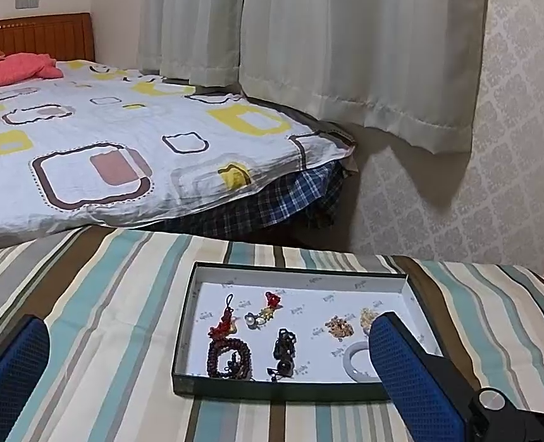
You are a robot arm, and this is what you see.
Depth-wise, of the bed at [59, 168] and the spot at [310, 428], the nearer is the spot at [310, 428].
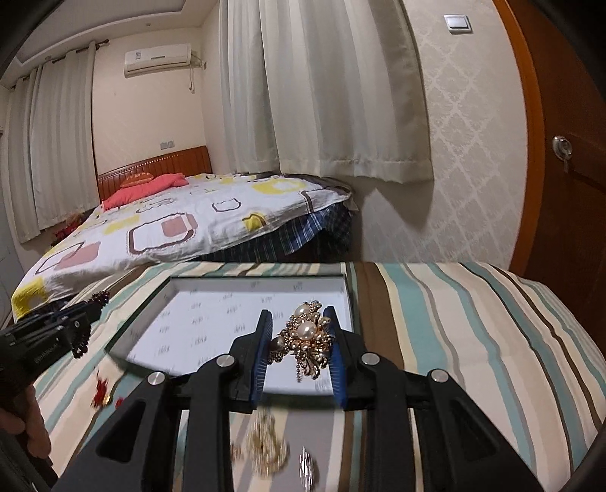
Depth-wise, of the gold pearl brooch at [306, 340] and the spot at [430, 300], the nearer is the gold pearl brooch at [306, 340].
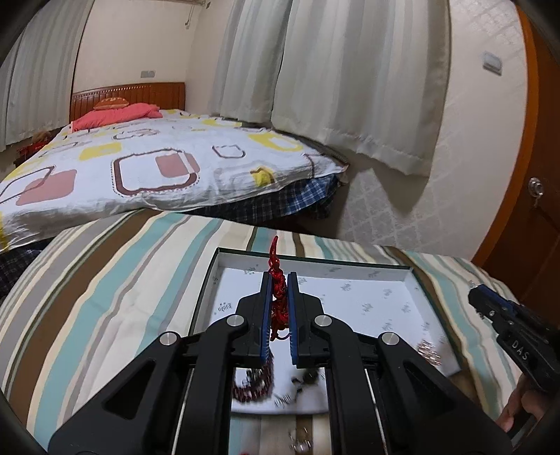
Depth-wise, of the spot at [434, 281] and the green tray at [207, 298], the nearer is the green tray at [207, 298].
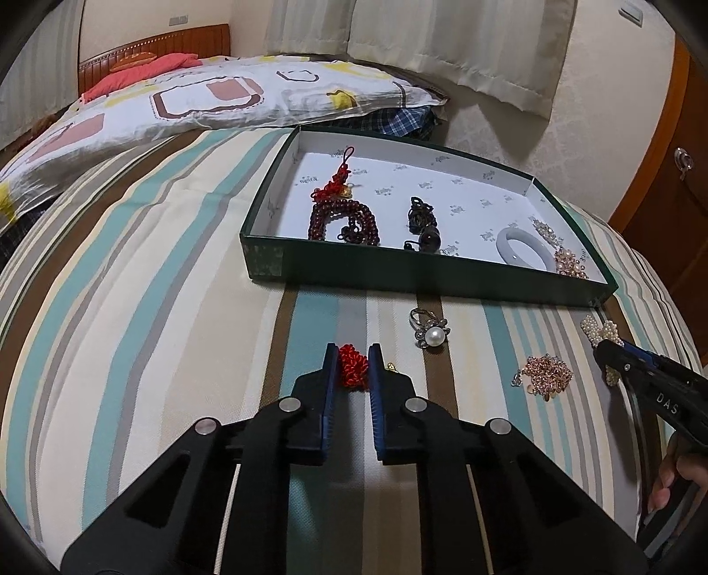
Depth-wise, of the spot at [414, 215] and the spot at [215, 306], the nearer is the spot at [215, 306].
